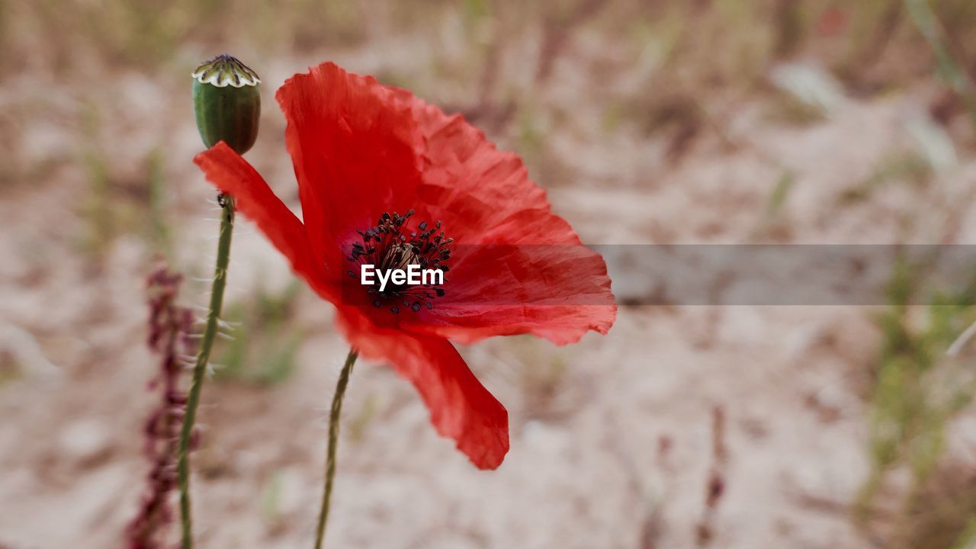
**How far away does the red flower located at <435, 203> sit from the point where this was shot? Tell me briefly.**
6.9 in or so.

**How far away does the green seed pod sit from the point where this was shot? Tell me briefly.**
5.5 in or so.

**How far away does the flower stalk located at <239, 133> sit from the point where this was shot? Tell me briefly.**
5.6 in or so.

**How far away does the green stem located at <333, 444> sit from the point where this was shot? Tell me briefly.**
5.6 in or so.

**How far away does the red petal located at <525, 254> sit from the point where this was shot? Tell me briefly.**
6.6 in or so.

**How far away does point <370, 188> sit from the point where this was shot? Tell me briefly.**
6.8 in or so.

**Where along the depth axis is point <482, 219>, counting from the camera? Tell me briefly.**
6.9 in or so.

